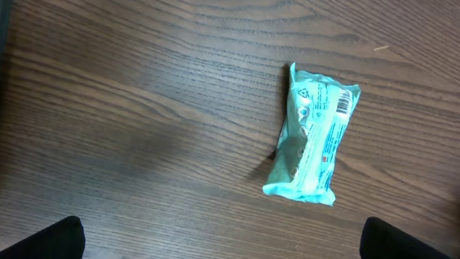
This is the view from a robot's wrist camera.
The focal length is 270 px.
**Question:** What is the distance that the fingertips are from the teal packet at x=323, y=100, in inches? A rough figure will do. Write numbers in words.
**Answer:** Seven inches

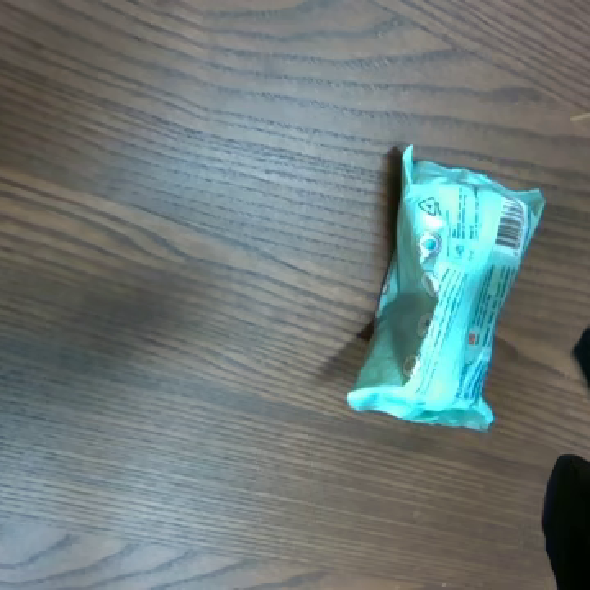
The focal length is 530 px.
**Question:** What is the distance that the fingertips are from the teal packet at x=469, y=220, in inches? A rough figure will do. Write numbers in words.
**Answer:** Seven inches

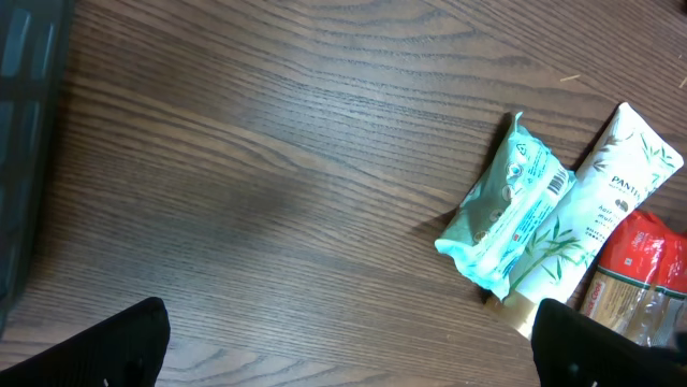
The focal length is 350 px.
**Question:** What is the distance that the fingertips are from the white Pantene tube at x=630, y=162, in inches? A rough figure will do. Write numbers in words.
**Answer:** Twelve inches

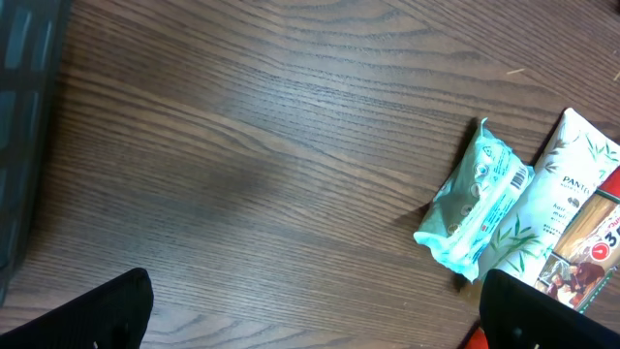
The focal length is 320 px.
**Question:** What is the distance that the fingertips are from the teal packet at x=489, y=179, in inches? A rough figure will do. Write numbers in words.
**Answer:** Nine inches

